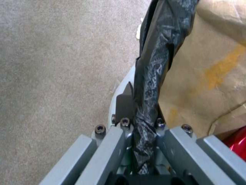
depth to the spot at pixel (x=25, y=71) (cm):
34.0
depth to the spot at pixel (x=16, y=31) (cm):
34.6
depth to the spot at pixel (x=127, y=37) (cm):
52.3
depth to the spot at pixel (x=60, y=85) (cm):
37.4
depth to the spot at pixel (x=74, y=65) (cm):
40.3
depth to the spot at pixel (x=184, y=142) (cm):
7.6
